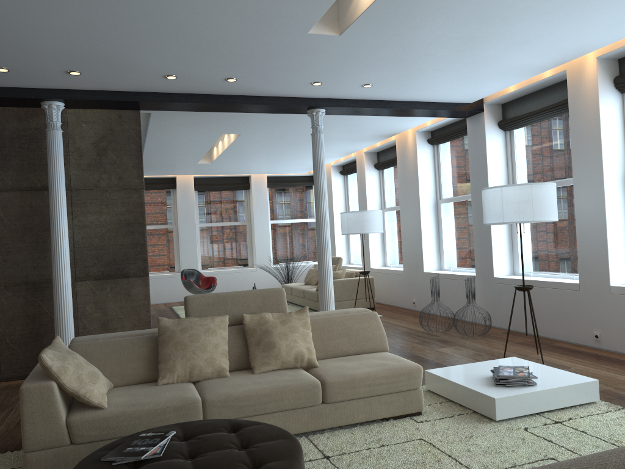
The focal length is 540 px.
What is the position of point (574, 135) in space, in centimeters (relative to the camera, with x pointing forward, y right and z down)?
(582, 282, -107)

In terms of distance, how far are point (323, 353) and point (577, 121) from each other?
3.83 m

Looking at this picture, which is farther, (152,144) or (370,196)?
(370,196)

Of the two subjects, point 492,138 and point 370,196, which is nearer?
point 492,138

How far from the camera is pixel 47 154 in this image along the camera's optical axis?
18.5 ft

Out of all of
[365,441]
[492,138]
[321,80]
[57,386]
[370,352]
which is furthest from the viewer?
[492,138]

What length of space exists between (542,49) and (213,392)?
4313 mm

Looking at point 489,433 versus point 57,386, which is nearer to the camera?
point 57,386

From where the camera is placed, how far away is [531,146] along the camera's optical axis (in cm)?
696

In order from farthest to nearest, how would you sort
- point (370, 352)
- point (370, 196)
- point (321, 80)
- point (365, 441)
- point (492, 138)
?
point (370, 196)
point (492, 138)
point (321, 80)
point (370, 352)
point (365, 441)

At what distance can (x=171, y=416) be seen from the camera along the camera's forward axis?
10.7ft

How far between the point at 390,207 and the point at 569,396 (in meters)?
7.07

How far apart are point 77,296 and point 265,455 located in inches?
167

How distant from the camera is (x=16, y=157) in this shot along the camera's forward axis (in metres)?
5.78

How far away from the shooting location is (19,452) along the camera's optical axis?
3.58m

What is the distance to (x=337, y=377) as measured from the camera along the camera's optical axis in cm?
366

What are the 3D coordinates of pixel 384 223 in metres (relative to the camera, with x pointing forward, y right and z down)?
(10.87, 1.45, -0.23)

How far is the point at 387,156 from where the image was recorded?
414 inches

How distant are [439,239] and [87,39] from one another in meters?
6.34

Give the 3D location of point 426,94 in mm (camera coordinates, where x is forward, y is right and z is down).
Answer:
(6582, 1384, -1703)

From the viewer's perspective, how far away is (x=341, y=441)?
346cm

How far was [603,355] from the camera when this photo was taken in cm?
540

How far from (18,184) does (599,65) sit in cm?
620
